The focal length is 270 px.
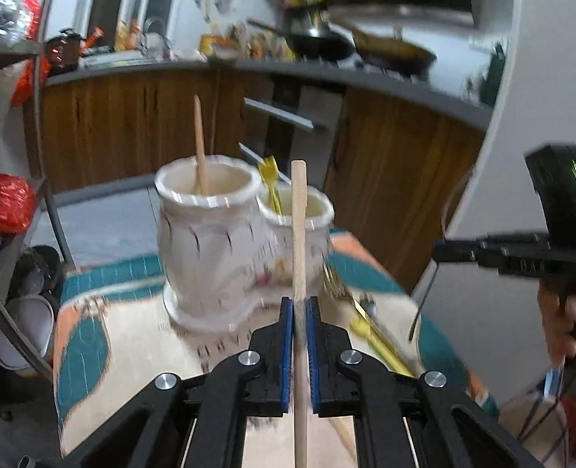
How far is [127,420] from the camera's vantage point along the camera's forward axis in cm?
4.9

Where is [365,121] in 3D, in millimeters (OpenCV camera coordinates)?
(193, -283, 612)

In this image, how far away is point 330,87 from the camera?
681 millimetres

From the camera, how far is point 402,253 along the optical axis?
23.70 inches

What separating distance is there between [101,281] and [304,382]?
278 mm

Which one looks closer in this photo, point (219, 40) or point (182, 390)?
point (182, 390)

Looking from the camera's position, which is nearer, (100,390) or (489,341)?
(100,390)

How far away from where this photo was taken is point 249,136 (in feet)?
3.80

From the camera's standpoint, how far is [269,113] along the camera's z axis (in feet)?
2.92

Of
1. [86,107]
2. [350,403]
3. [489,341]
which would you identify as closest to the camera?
[350,403]

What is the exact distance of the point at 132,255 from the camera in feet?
3.38

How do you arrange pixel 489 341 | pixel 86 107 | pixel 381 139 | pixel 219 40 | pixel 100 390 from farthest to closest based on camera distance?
pixel 219 40 → pixel 86 107 → pixel 381 139 → pixel 489 341 → pixel 100 390

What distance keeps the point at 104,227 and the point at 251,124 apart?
90.2 cm

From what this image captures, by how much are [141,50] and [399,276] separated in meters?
1.98

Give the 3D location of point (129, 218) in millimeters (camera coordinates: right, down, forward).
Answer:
(-842, -87, 1243)

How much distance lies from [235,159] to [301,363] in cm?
133.2

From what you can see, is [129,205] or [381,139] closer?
[381,139]

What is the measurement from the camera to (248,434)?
0.17 meters

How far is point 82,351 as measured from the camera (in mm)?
193

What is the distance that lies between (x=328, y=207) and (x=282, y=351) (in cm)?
20.1

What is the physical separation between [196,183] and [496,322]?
462 millimetres

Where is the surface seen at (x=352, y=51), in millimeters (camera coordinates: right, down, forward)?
(288, -850, 1006)

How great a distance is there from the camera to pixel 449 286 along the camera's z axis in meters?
0.40
